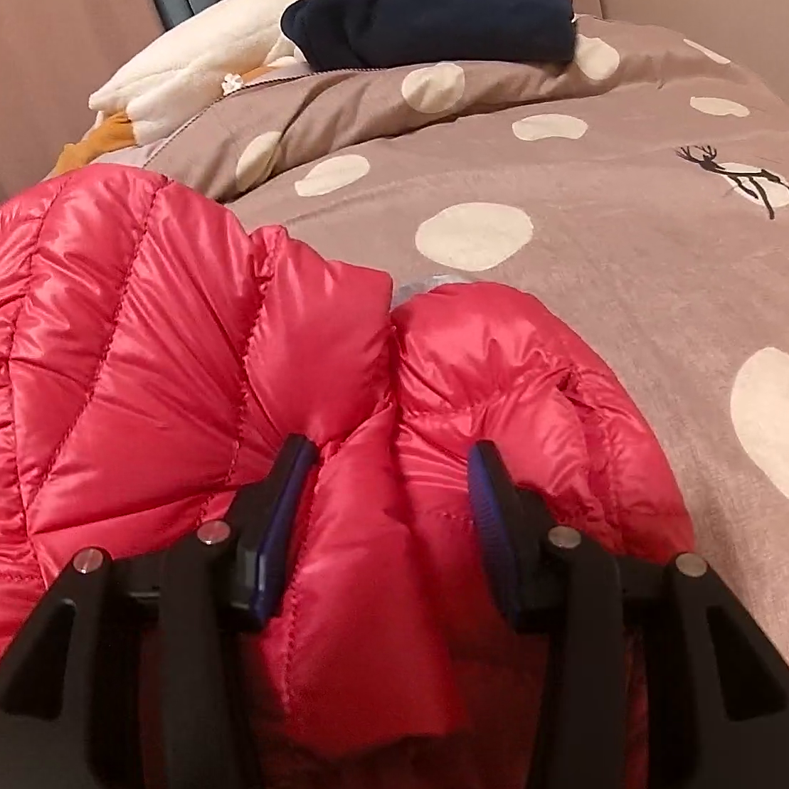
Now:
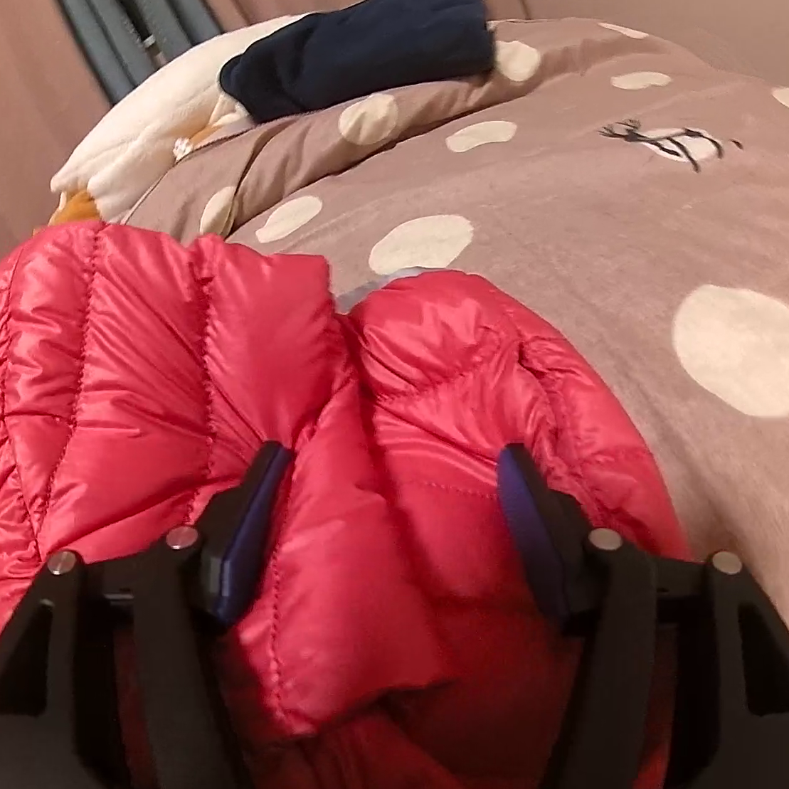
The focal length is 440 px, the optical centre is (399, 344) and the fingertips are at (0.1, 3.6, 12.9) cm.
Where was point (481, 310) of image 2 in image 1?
[534, 332]
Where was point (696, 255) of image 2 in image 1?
[764, 311]
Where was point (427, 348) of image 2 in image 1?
[472, 364]
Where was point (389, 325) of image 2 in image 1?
[433, 334]
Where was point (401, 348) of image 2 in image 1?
[443, 361]
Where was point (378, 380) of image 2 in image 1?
[412, 395]
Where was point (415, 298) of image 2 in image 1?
[465, 308]
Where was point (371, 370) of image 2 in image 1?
[406, 383]
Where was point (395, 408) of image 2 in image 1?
[426, 425]
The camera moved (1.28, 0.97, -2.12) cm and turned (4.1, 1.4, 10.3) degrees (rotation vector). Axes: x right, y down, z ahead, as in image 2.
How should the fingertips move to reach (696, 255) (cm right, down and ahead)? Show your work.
In image 1: (764, 311)
Lens distortion: too large to triangulate
Estimated depth ≈ 17.3 cm
Right of the camera ≈ 14.3 cm
Down from the camera ≈ -4.3 cm
From the fingertips = (right, down, depth) − fingertips = (14.3, -4.3, 17.3) − (0.1, 3.6, 12.9) = (14.2, -7.9, 4.4) cm
Between the fingers? no
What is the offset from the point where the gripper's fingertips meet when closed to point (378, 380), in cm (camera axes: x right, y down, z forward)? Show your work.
In image 1: (412, 395)
Lens distortion: small
Corrected for the turn = (412, 395) rotated by (-4.1, -1.4, -10.3) degrees = (413, 425)
Parallax in y = 425 − 380 = 45 px
Pixels from centre = 425 − 344 = 81 px
Depth = (focal length × move down − pixels from centre × move ahead) / parallax = (440 × 0.97 − 81 × (-2.12)) / 45 = (426.8 − (-171.72)) / 45 = 598.52 / 45 = 13.3 cm
Right of the camera = (x − centre x) × depth / focal length = (378 − 399) × 13.3 / 440 = -0.6 cm
Down from the camera = (y − centre y) × depth / focal length = (380 − 344) × 13.3 / 440 = 1.1 cm
From the fingertips = (right, down, depth) − fingertips = (-0.6, 1.1, 13.3) − (0.1, 3.6, 12.9) = (-0.7, -2.5, 0.4) cm
Between the fingers? no
